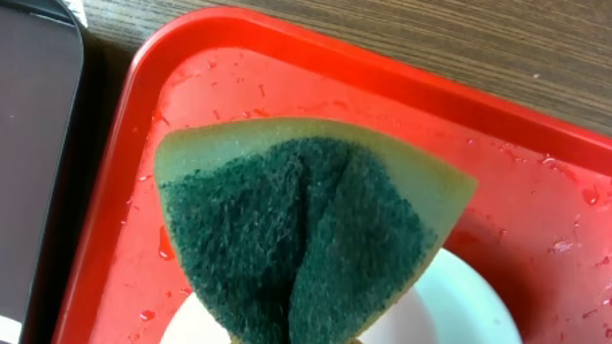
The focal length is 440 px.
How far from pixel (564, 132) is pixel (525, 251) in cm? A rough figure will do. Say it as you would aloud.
Six centimetres

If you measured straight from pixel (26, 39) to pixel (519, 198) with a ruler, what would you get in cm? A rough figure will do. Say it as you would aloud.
Twenty-five centimetres

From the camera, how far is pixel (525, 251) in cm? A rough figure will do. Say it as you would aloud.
Twenty-three centimetres

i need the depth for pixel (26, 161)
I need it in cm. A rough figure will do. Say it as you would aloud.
Twenty-one centimetres

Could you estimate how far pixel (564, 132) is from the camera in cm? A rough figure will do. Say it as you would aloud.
Twenty-one centimetres

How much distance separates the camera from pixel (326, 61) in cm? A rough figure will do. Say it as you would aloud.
Twenty centimetres

